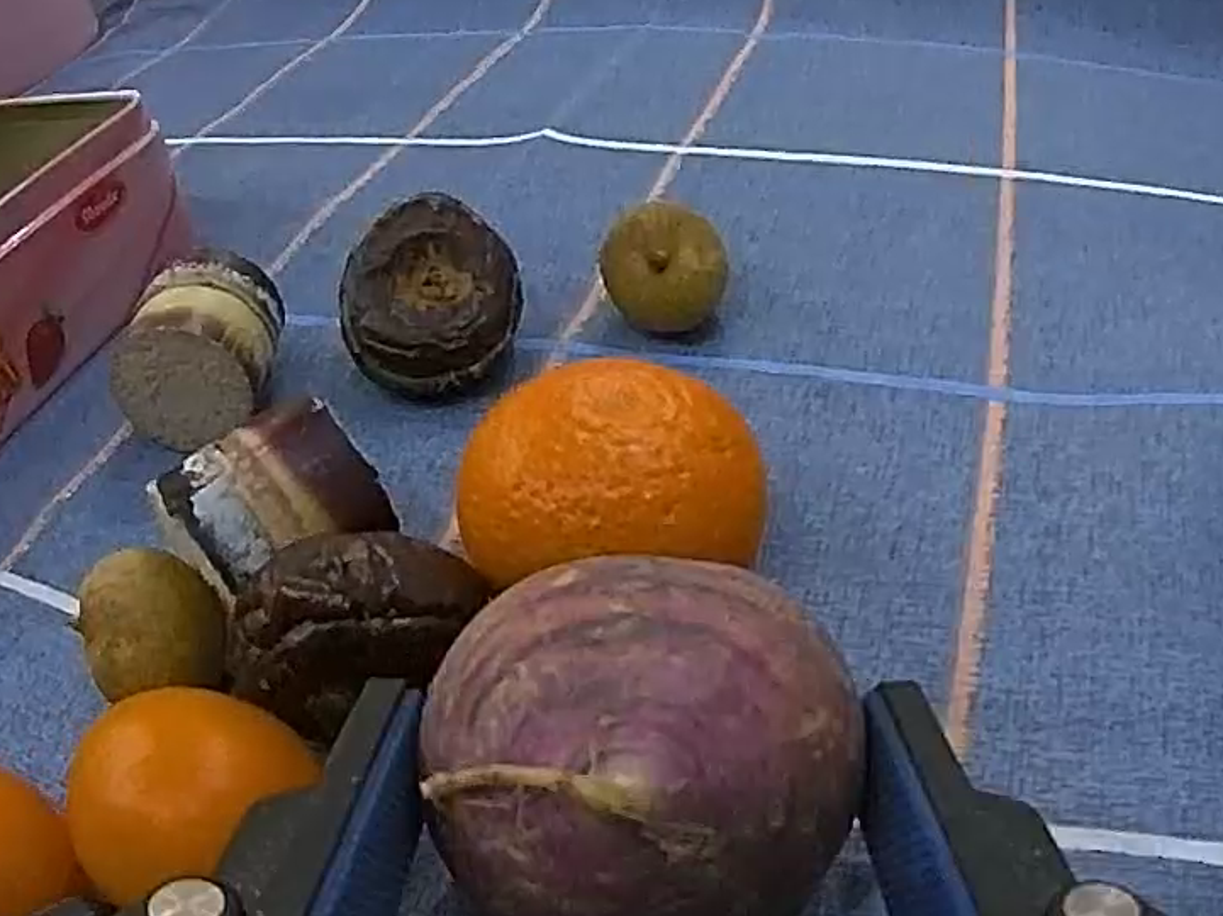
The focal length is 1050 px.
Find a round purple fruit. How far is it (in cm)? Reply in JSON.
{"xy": [643, 760], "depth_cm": 9.3}
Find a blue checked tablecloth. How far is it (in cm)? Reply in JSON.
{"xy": [1218, 455], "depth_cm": 16.9}
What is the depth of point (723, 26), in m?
0.354
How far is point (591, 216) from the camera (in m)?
0.259
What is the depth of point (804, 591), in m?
0.162
